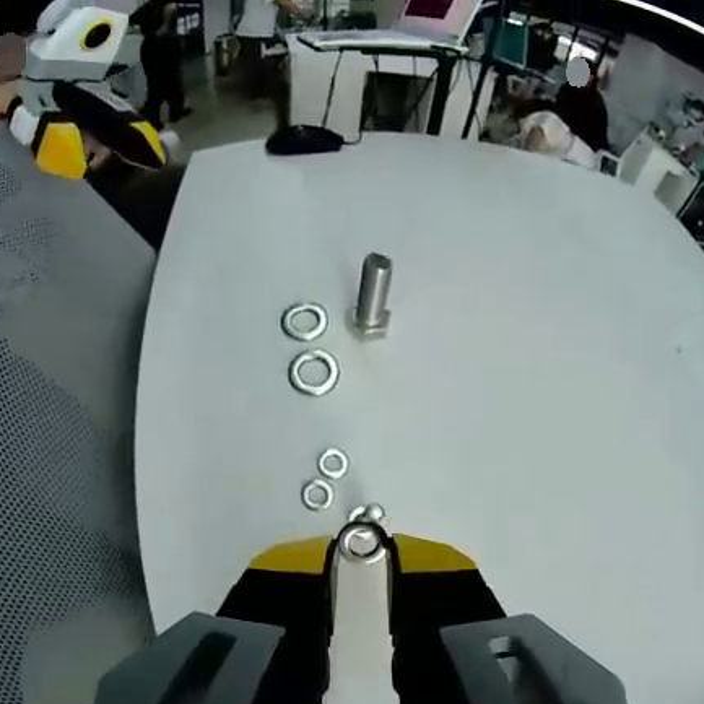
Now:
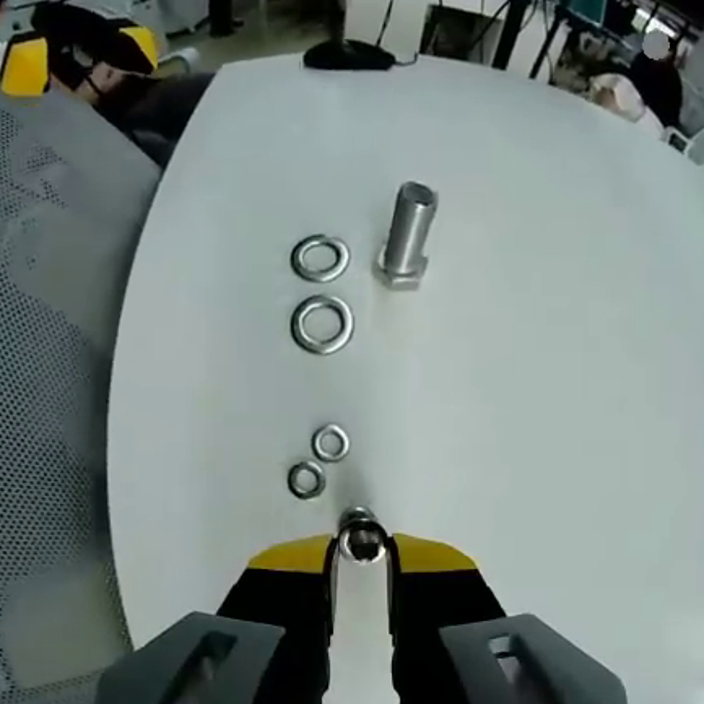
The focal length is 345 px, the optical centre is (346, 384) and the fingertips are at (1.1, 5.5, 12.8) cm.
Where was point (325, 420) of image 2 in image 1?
[326, 446]
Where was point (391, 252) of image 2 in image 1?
[361, 310]
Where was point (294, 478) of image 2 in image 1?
[306, 494]
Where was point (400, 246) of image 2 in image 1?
[368, 304]
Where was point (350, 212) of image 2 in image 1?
[323, 280]
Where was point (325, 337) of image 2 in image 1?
[317, 382]
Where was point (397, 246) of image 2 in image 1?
[365, 304]
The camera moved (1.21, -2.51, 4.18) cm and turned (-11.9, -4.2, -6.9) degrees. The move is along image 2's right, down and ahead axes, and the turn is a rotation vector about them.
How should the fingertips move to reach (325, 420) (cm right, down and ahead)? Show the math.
In image 1: (326, 446)
Lens distortion: small
Without the rotation = (326, 446) rotated by (11.9, 4.2, 6.9) degrees = (349, 372)
Disparity in y = 372 - 420 = -48 px
Pixels from centre = 372 - 384 = -12 px
Depth = (focal length × move down - pixels from centre × move ahead) / disparity = (345 × (-2.51) - (-12) × 4.18) / (-48) = (-865.95 - (-50.16)) / (-48) = -815.79 / (-48) = 17.0 cm
Right of the camera = (x - centre x) × depth / focal length = (325 - 346) × 17.0 / 345 = -1.0 cm
Down from the camera = (y - centre y) × depth / focal length = (420 - 384) × 17.0 / 345 = 1.8 cm
Offset = (right, down, depth) - fingertips = (-1.0, 1.8, 17.0) - (1.1, 5.5, 12.8) = (-2.1, -3.7, 4.2) cm
Between the fingers? no
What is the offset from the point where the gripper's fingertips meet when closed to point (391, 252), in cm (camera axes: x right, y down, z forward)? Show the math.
In image 1: (361, 310)
Lens distortion: too large to triangulate
Depth ≈ 18.0 cm
Right of the camera ≈ 2.4 cm
Down from the camera ≈ -7.3 cm
Offset = (right, down, depth) - fingertips = (2.4, -7.3, 18.0) - (1.1, 5.5, 12.8) = (1.3, -12.8, 5.2) cm
Between the fingers? no
